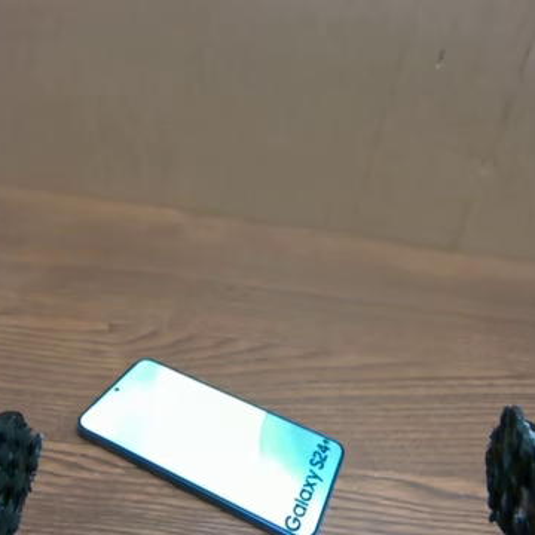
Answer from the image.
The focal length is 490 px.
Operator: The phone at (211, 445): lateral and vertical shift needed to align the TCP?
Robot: 0.035 metres to the left / 0.156 metres down
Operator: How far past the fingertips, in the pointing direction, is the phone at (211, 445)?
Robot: around 0.147 metres
